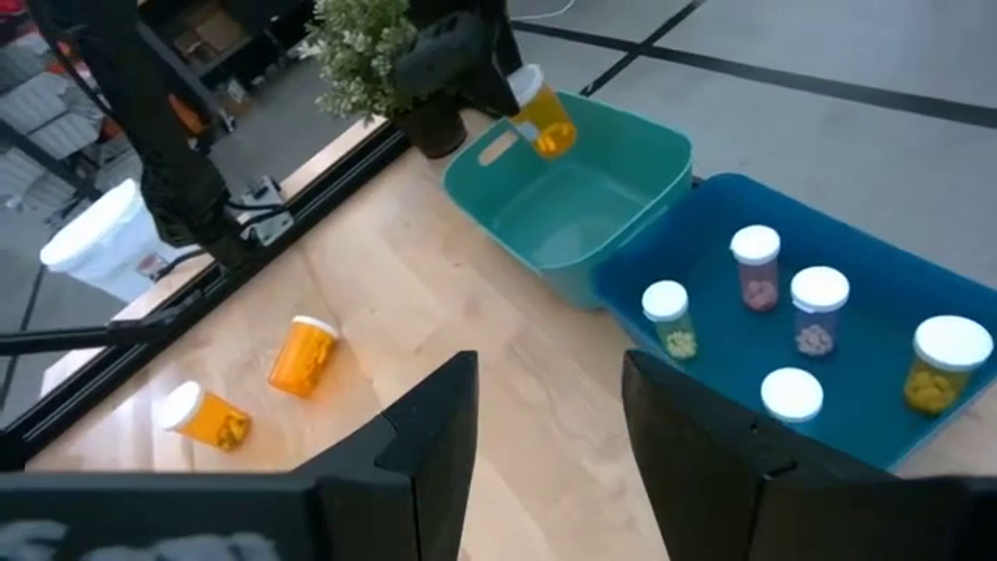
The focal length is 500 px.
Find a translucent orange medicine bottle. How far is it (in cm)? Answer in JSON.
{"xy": [546, 125], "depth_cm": 41.6}
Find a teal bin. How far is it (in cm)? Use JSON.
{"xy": [563, 208], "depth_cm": 48.3}
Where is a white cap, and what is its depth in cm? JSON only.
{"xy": [790, 387], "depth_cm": 24.2}
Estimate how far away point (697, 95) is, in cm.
183.0
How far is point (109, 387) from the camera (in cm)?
63.1
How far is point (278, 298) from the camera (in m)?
0.60
